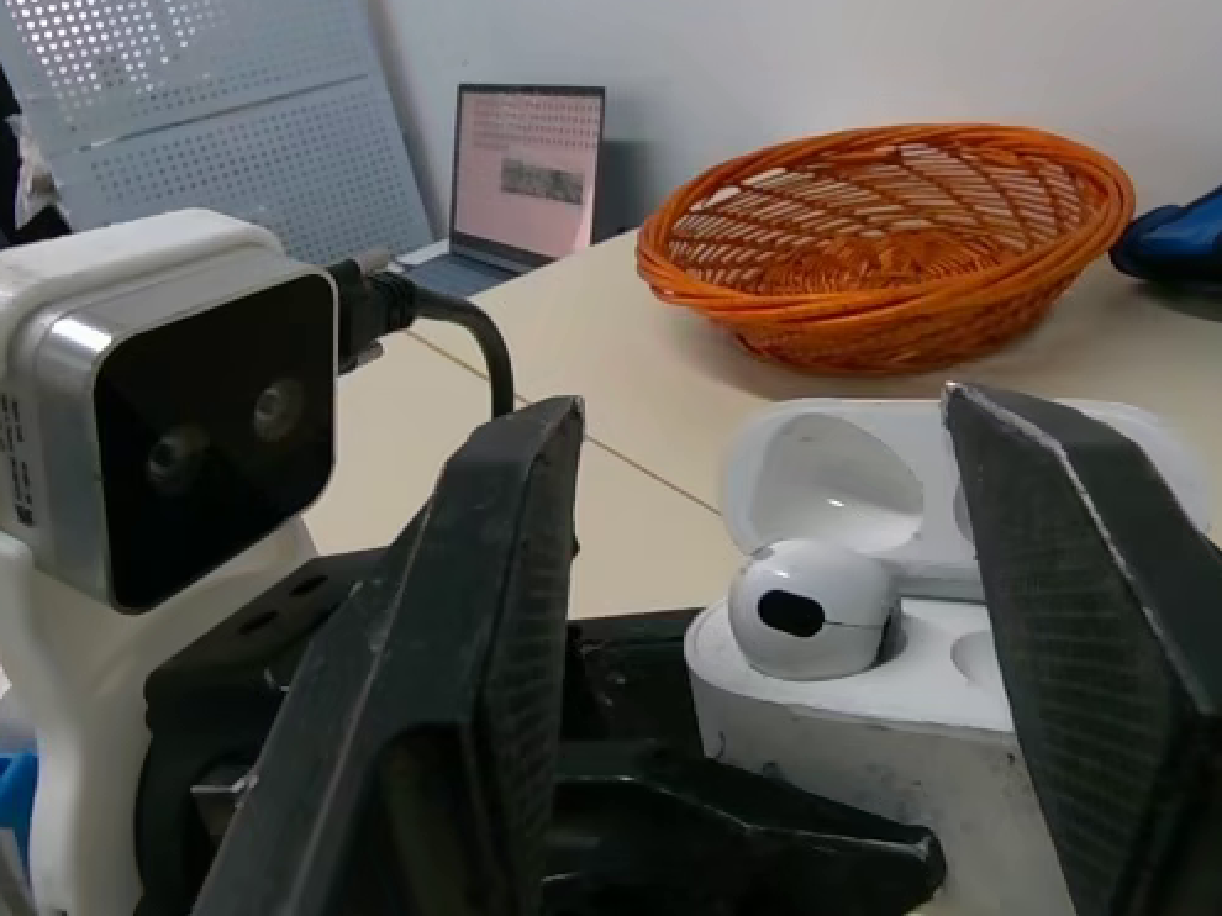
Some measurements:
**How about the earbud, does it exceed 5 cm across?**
no

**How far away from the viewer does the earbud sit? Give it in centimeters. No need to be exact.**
11

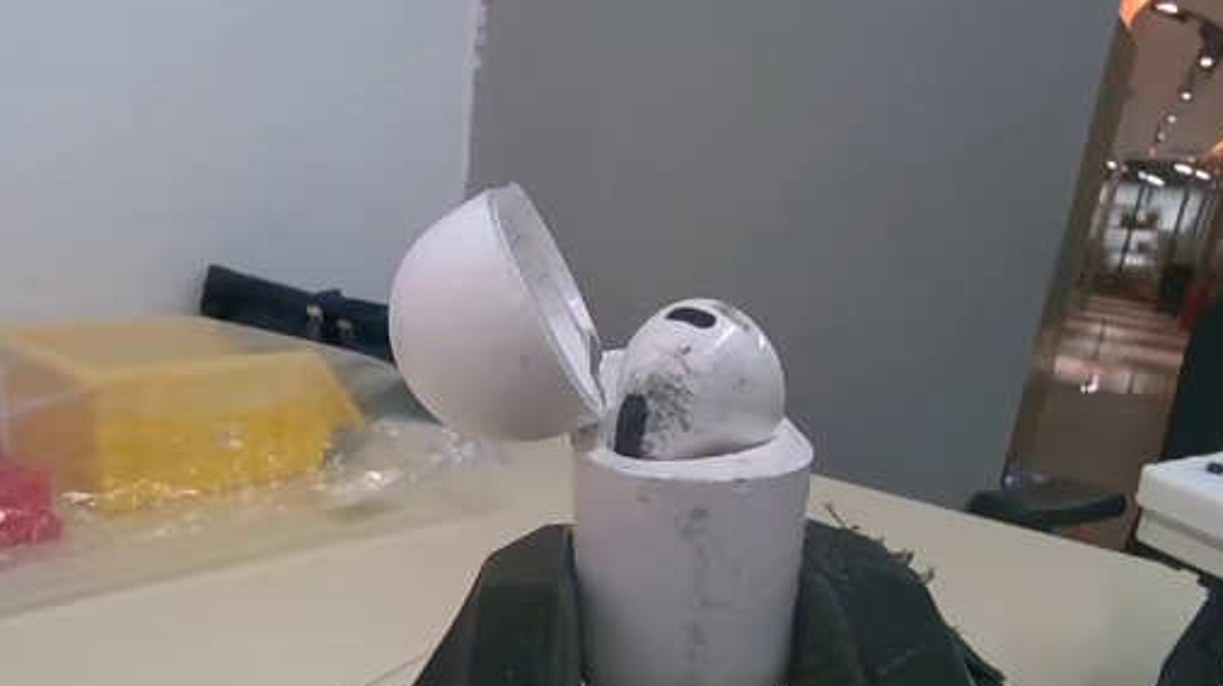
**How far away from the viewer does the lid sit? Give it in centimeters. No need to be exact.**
7

